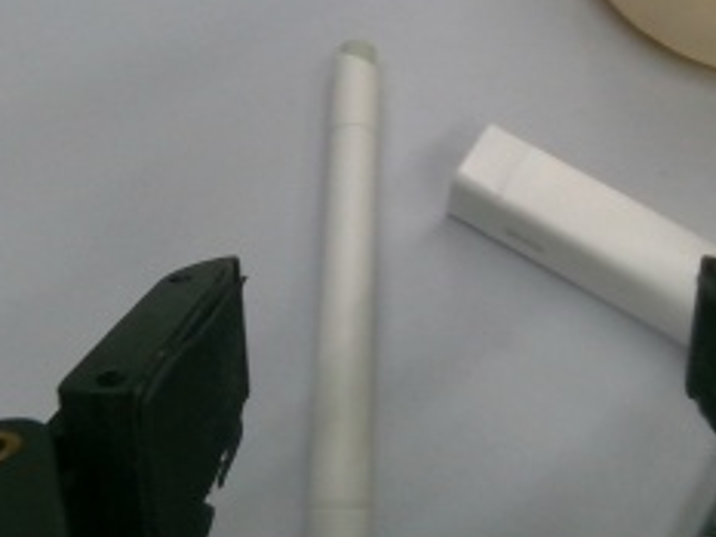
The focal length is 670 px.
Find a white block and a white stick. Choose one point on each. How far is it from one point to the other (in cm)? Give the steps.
White block: at (582, 231), depth ≈ 15.2 cm
White stick: at (348, 308), depth ≈ 16.1 cm
Difference in the image plane ≈ 5.7 cm
Depth difference = 16.1 - 15.2 = 0.9 cm
Distance = sqrt(difference in the image plane^2 + depth difference^2) = sqrt(5.7^2 + 0.9^2) = 5.8 cm
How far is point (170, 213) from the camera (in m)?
0.169
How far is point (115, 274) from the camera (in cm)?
16.2
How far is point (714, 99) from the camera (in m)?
0.194
